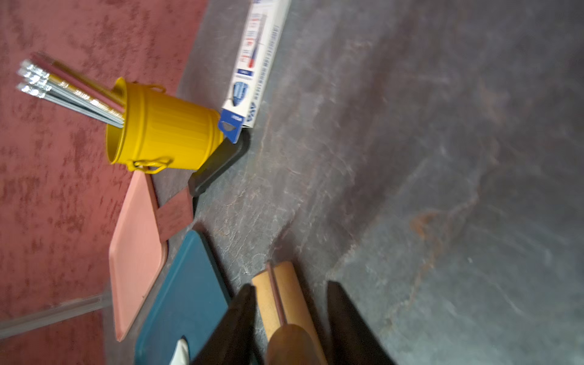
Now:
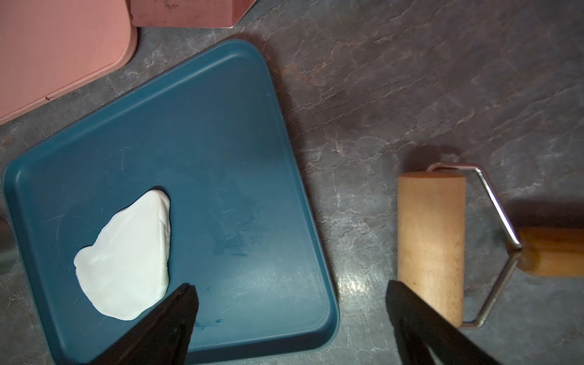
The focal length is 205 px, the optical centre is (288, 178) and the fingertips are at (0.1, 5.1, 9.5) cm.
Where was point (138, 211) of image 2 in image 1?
[175, 359]
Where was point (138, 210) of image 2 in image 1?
[175, 359]
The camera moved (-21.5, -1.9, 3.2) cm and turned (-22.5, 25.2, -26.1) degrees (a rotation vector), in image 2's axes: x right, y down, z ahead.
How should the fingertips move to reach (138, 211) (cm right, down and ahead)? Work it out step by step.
Match in image 1: (175, 359)
Lens distortion: small
Without the rotation = (175, 359) rotated by (22.5, -25.2, 26.1) degrees = (-20, 202)
Disparity in x = -20 − 138 = -158 px
Pixels from centre = -20 − 288 = -308 px
Depth = (focal length × move right − pixels from centre × move ahead) ÷ disparity = (205 × (-21.5) − (-308) × 3.2) ÷ (-158) = (-4407.5 − (-985.6)) ÷ (-158) = -3421.9 ÷ (-158) = 21.7 cm
Right of the camera ≈ -15.9 cm
Down from the camera ≈ 3.2 cm
From the fingertips = (right, down, depth) − fingertips = (-15.9, 3.2, 21.7) − (0.1, 5.1, 9.5) = (-16.0, -1.9, 12.2) cm
Between the fingers? no
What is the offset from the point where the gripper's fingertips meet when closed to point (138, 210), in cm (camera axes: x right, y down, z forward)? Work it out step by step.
Match in image 1: (175, 359)
Lens distortion: small
Without the rotation = (175, 359) rotated by (22.5, -25.2, 26.1) degrees = (-20, 202)
Disparity in x = -20 − 138 = -158 px
Pixels from centre = -20 − 288 = -308 px
Depth = (focal length × move right − pixels from centre × move ahead) ÷ disparity = (205 × (-21.5) − (-308) × 3.2) ÷ (-158) = (-4407.5 − (-985.6)) ÷ (-158) = -3421.9 ÷ (-158) = 21.7 cm
Right of the camera ≈ -15.9 cm
Down from the camera ≈ 3.1 cm
From the fingertips = (right, down, depth) − fingertips = (-15.9, 3.1, 21.7) − (0.1, 5.1, 9.5) = (-16.0, -2.0, 12.2) cm
Between the fingers? no
